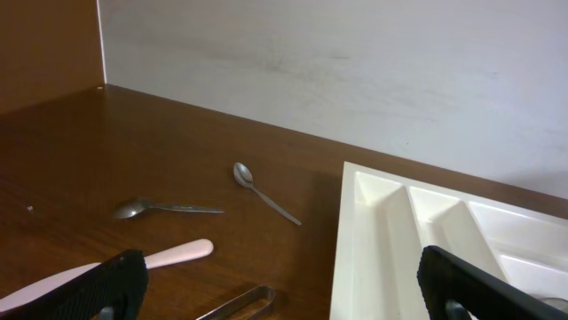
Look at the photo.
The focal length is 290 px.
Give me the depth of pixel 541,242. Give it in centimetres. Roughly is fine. Close to 40 centimetres.
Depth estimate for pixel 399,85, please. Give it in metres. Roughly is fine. Pixel 399,85 sits about 0.54 metres away.
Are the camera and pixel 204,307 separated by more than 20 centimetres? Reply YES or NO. YES
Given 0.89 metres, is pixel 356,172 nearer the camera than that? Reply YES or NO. YES
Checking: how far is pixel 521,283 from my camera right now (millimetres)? Close to 339 millimetres.
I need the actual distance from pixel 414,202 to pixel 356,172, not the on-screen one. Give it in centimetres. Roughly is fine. Around 9 centimetres.
